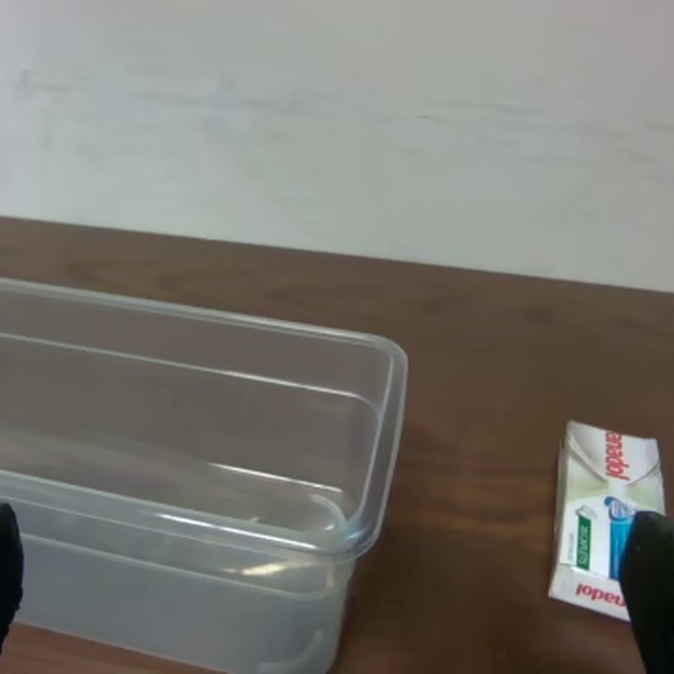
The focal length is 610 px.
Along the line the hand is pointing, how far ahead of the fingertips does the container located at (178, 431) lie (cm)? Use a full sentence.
Counting only the direction the gripper points, the container located at (178, 431) is ahead of the jaw tips by 22.1 cm.

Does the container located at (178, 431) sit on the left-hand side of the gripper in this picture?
Yes.

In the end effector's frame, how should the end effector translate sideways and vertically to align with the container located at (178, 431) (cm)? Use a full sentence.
The sideways and vertical offset from the gripper's axis to the container located at (178, 431) is 8.2 cm to the left and 12.4 cm down.

